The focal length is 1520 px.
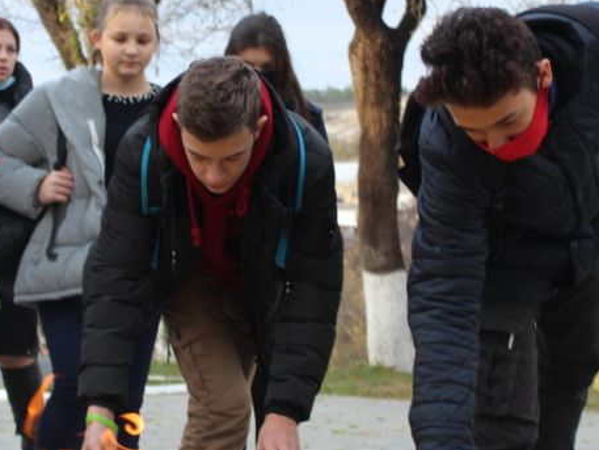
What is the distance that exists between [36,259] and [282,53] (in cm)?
104

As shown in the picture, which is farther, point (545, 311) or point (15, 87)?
point (15, 87)

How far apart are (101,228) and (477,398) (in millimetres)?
997

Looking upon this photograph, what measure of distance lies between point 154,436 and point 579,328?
610 centimetres

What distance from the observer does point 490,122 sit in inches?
125

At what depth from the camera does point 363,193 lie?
15.3 metres

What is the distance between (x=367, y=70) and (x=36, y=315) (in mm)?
9486

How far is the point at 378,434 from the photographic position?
10.3 meters

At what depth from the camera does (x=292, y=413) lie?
140 inches

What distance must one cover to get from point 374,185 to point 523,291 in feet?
37.9

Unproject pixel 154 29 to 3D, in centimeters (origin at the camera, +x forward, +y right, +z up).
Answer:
(469, -45, 61)

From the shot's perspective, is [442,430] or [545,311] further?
[545,311]

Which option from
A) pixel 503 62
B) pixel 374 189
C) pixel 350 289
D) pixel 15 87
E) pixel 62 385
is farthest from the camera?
pixel 350 289

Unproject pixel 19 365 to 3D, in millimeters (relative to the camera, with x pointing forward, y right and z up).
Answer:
(5959, -1113, -557)

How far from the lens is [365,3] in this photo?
14.9 metres

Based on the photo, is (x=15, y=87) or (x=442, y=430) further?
(x=15, y=87)

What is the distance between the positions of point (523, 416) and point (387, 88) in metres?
11.7

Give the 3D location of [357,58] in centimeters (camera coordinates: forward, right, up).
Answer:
(1512, 57, 165)

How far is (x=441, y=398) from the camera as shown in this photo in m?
3.23

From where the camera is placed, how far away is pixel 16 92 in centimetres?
605

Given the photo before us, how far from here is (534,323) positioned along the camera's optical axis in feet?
12.4

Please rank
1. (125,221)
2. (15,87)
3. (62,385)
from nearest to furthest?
1. (125,221)
2. (62,385)
3. (15,87)

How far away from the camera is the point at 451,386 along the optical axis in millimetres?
3244
